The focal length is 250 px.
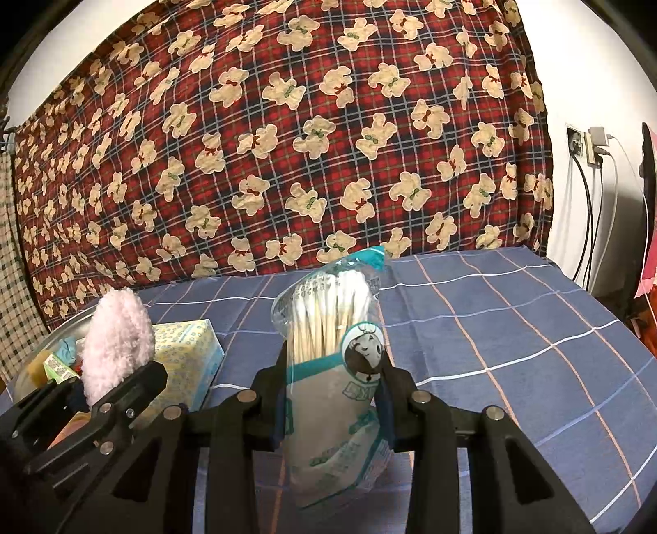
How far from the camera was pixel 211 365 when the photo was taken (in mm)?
226

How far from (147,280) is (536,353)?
2.326 feet

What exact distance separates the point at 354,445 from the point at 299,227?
0.403 m

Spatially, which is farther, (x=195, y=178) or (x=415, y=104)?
(x=195, y=178)

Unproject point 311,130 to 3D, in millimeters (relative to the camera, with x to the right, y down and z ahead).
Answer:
(-33, -248, 355)

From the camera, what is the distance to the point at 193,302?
400 millimetres

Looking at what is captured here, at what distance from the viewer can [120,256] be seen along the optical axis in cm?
44.0

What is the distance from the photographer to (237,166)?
376mm

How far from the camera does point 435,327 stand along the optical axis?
0.262 metres

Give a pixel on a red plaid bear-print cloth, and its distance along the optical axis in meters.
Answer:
[287, 144], 0.365 meters

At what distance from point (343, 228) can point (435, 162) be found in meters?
0.205

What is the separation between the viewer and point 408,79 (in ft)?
1.026

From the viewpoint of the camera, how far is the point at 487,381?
17.8 cm

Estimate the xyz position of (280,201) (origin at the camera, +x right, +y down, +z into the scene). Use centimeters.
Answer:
(-8.8, -14.1, 41.3)

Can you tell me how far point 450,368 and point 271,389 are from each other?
18.2cm

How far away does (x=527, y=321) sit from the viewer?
232 mm

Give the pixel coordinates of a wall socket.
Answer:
(578,144)

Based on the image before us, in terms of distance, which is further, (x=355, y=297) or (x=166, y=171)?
(x=166, y=171)

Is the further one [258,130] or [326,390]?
[258,130]

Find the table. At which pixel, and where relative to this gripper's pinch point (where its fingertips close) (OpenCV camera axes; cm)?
(513,329), offset (20.6, 1.6, 9.9)
